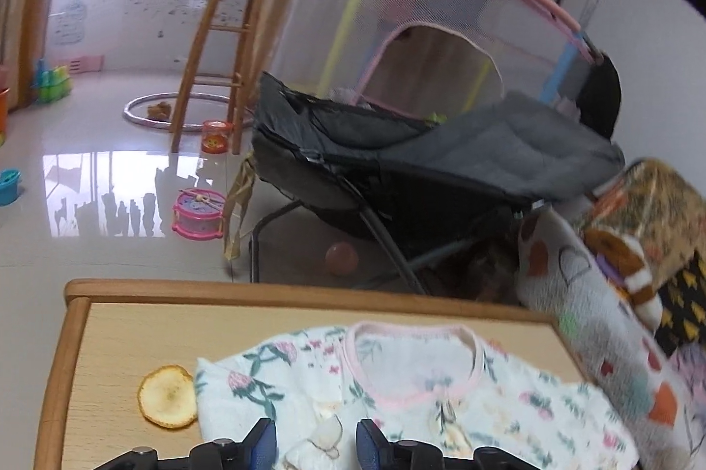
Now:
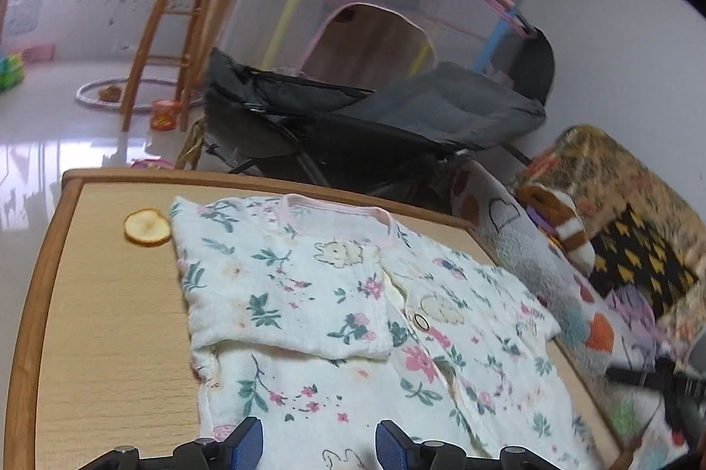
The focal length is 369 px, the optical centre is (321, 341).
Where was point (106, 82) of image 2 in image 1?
[155, 98]
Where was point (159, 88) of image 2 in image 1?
[210, 105]
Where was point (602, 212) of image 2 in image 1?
[668, 258]
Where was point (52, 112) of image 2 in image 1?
[99, 128]
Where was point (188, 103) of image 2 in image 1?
[241, 124]
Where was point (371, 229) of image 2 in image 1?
[453, 359]
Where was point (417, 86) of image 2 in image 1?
[485, 118]
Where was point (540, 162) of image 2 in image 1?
[607, 200]
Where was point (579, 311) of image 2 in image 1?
[646, 380]
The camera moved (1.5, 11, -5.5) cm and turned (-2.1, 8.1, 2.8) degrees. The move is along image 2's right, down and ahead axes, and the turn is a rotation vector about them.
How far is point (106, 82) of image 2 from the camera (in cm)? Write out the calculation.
Match in image 1: (155, 98)
Lens distortion: too large to triangulate
Depth ≈ 166.1 cm
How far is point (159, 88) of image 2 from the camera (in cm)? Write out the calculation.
Match in image 1: (210, 105)
Lens distortion: too large to triangulate
Depth ≈ 172.9 cm
